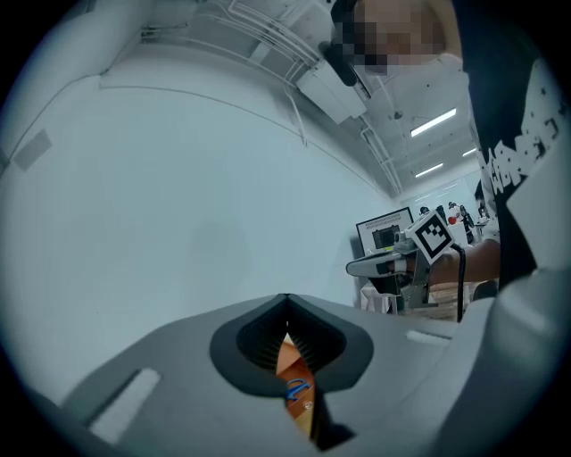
estimated depth of point (375, 209) - 80.2 inches
straight-line distance point (235, 184) to point (342, 220) - 35.4 inches
point (312, 262) depth from viewpoint - 28.7 inches
line length point (201, 255) to point (381, 160) - 151.1 inches
point (342, 220) observed depth - 43.7 inches
